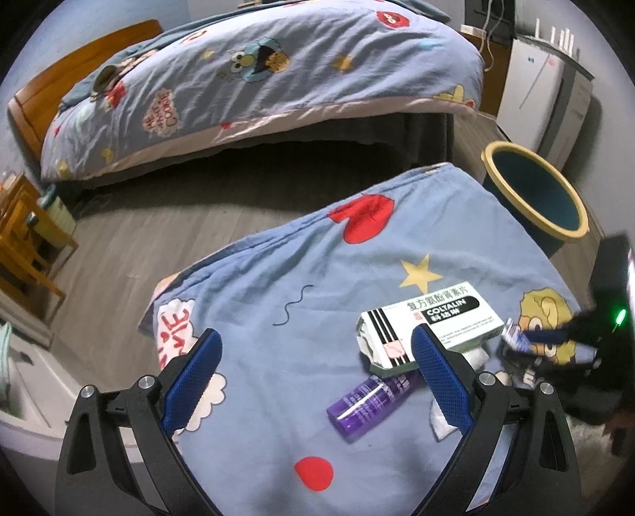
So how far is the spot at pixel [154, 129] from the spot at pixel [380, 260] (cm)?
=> The Euclidean distance from the spot at pixel [154, 129] to the spot at pixel [380, 260] measures 73.6 centimetres.
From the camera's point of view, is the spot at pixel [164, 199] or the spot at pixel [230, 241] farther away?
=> As for the spot at pixel [230, 241] and the spot at pixel [164, 199], the farther away is the spot at pixel [164, 199].
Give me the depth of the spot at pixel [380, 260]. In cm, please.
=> The camera sees the spot at pixel [380, 260] at a depth of 27.0 centimetres.
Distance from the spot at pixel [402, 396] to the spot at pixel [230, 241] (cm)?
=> The segment joining the spot at pixel [230, 241] and the spot at pixel [402, 396] has a length of 54.8 centimetres.
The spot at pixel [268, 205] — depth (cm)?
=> The scene depth at the spot at pixel [268, 205] is 66.8 centimetres.
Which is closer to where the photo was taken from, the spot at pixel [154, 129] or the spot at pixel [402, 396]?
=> From the camera's viewpoint, the closer of the spot at pixel [154, 129] and the spot at pixel [402, 396] is the spot at pixel [402, 396].
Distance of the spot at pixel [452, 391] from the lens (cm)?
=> The distance from the camera to the spot at pixel [452, 391] comes out to 6.7 centimetres.
